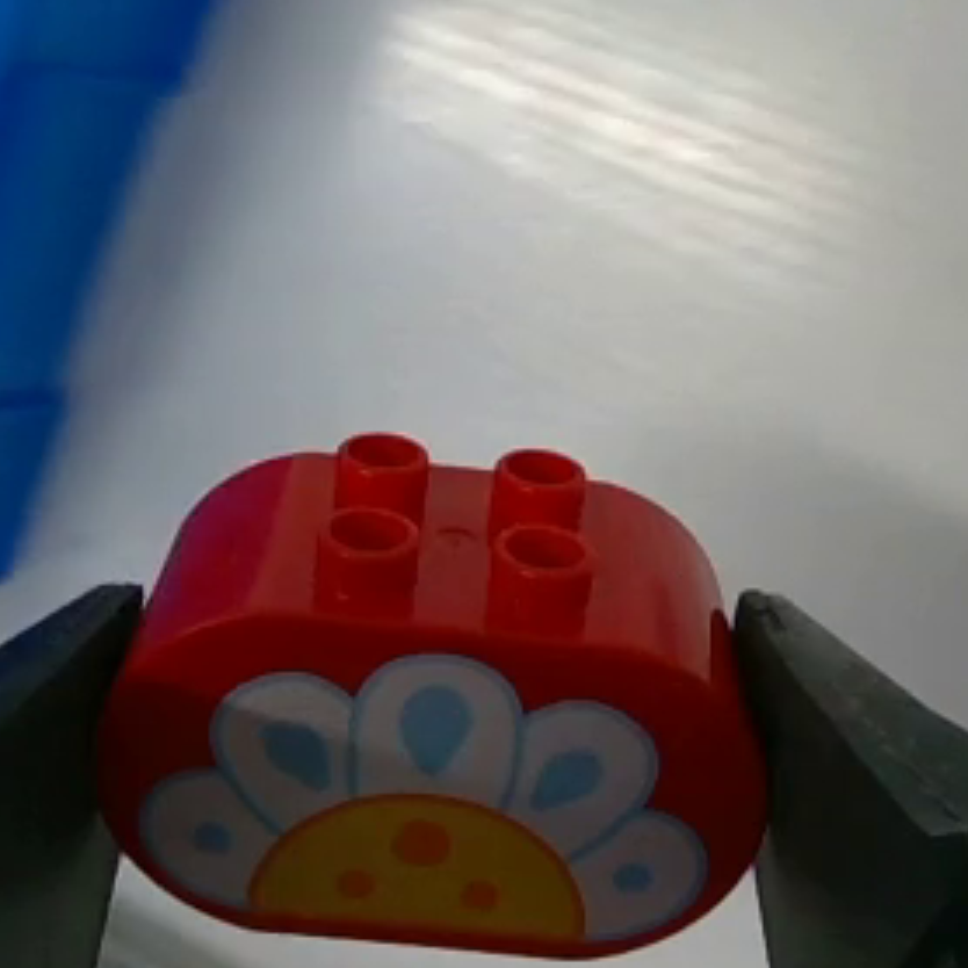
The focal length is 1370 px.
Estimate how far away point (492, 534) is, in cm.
13.1
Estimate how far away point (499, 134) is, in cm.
29.9
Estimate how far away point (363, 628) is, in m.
0.115
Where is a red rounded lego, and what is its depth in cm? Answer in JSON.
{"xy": [426, 701], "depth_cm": 11.7}
